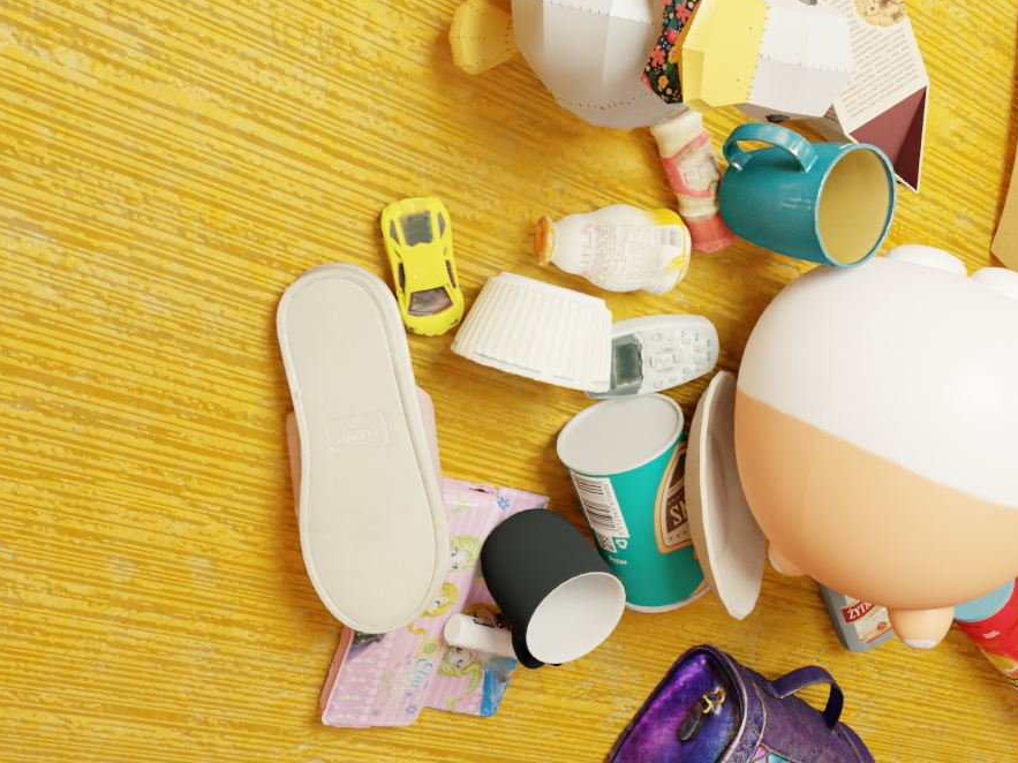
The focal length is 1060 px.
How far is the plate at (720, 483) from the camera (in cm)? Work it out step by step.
Edges: (702, 394), (743, 619)
Physical size across the view: about 17.7 cm
Size in pixels = sqrt((743 - 702)^2 + (619 - 394)^2) = 229 px
Distance from the camera = focal length * physical size / size in pixels = 1060 * 17.7 / 229 = 81.9 cm
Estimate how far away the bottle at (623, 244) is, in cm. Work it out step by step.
Edges: (534, 242), (691, 254)
Physical size across the view: about 11.3 cm
Size in pixels = sqrt((691 - 534)^2 + (254 - 242)^2) = 157 px
Distance from the camera = focal length * physical size / size in pixels = 1060 * 11.3 / 157 = 76.3 cm
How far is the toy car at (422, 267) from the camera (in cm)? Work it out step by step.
Edges: (410, 198), (434, 336)
Physical size across the view: about 9.8 cm
Size in pixels = sqrt((434 - 410)^2 + (336 - 198)^2) = 140 px
Distance from the camera = focal length * physical size / size in pixels = 1060 * 9.8 / 140 = 74.2 cm
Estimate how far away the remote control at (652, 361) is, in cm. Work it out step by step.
Edges: (587, 394), (714, 327)
Physical size across the view: about 11.2 cm
Size in pixels = sqrt((714 - 587)^2 + (394 - 327)^2) = 144 px
Distance from the camera = focal length * physical size / size in pixels = 1060 * 11.2 / 144 = 82.4 cm
